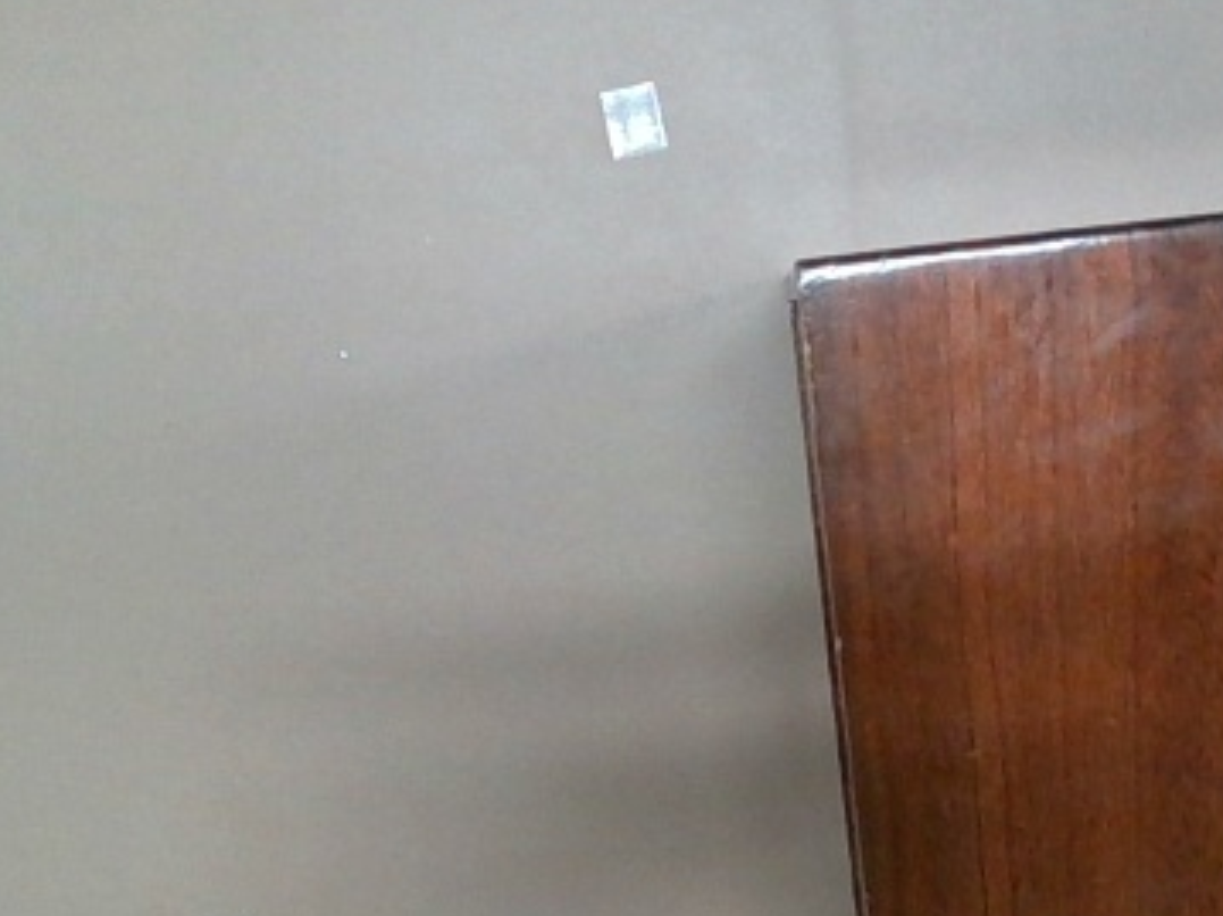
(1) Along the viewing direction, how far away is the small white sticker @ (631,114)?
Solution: The camera sees the small white sticker @ (631,114) at a depth of 57.6 cm.
